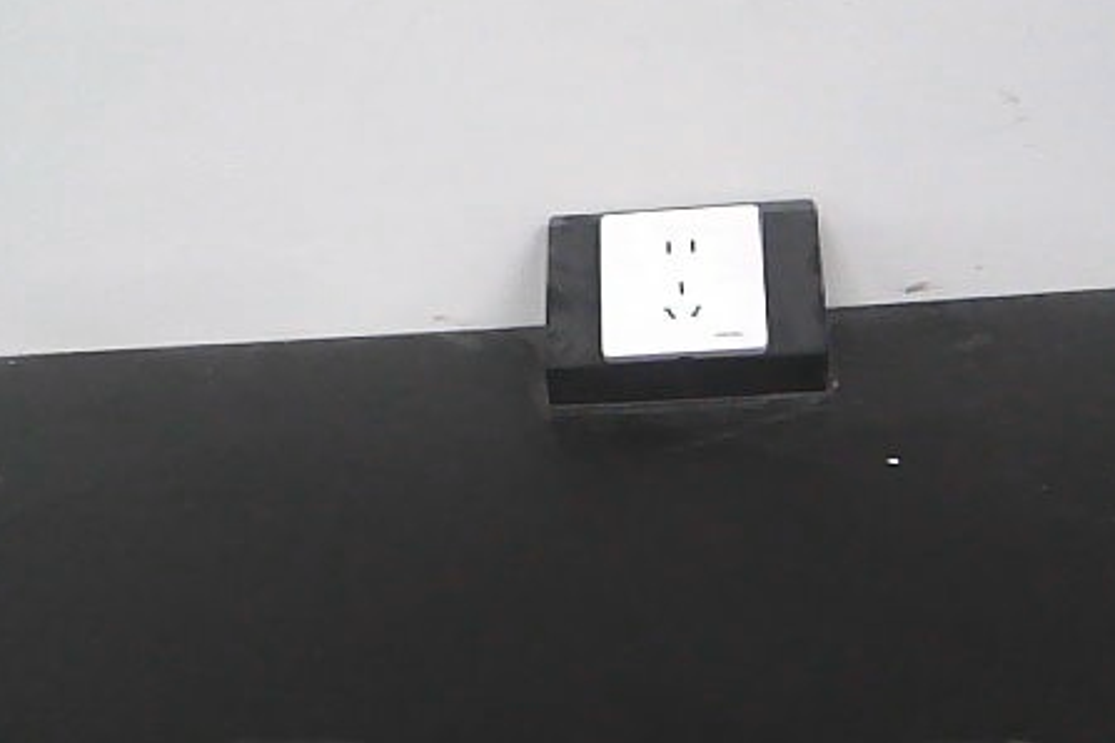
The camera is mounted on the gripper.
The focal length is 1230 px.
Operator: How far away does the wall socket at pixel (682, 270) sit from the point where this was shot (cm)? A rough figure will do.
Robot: 65 cm
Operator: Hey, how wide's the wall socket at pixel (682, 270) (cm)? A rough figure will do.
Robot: 9 cm
